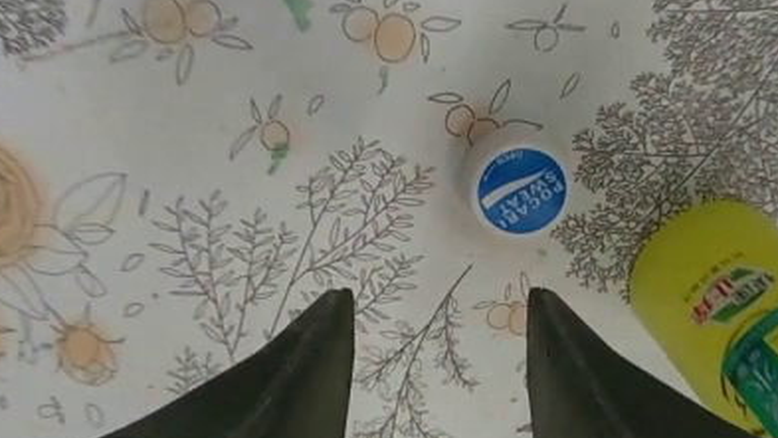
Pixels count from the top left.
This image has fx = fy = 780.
- A puck slides from the blue cap at (519, 189) horizontally toward the right border of the image. Will it go over the image's central vertical line?
- no
- With the camera turning leftward, would whatever is at the centre of the current view leave the shot later or earlier than the blue cap at (519, 189)?
- later
